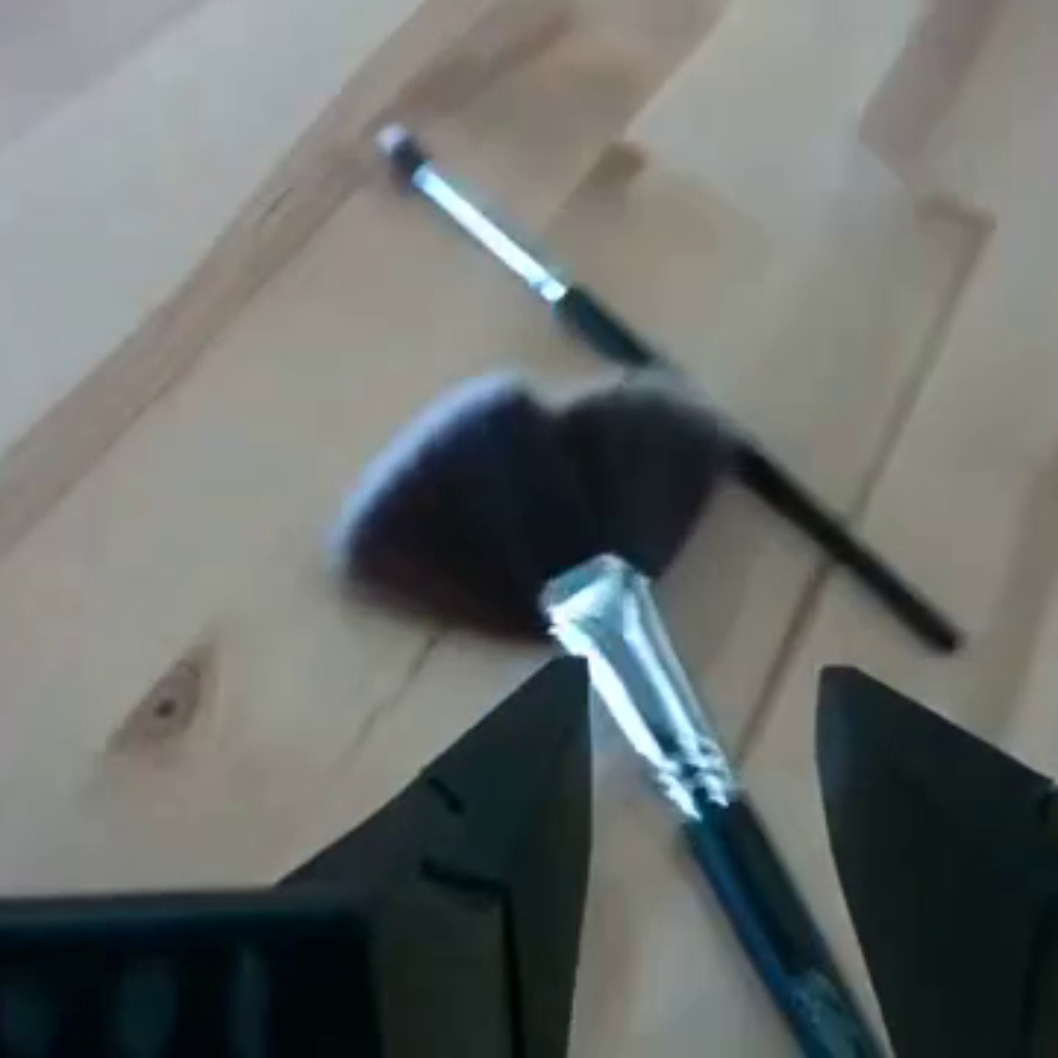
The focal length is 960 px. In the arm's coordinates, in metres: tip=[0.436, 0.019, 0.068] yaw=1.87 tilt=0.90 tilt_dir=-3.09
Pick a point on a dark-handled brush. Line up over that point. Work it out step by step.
Dark-handled brush: at (580, 310)
Where the gripper would land: (600, 809)
Gap right in the image ≈ -0.008 m
Gap up in the image ≈ 0.096 m
Image right, in the arm's axes = (cos(yaw), sin(yaw)) = (cos(1.87), sin(1.87)) = (-0.295, 0.956)
Image up, in the arm's axes = (-sin(yaw), cos(yaw)) = (-0.956, -0.295)
Move = gap right × image right + gap up × image up = -0.008 × (-0.295, 0.956) + 0.096 × (-0.956, -0.295) = (-0.089, -0.036) m
New position = tip + move = (0.436, 0.019) + (-0.089, -0.036) = (0.347, -0.017) m
Length of the move = √((-0.089)² + (-0.036)²) = 0.096 m
Already lined up (within 0.02 m)? 0.096 ≥ 0.02, so no
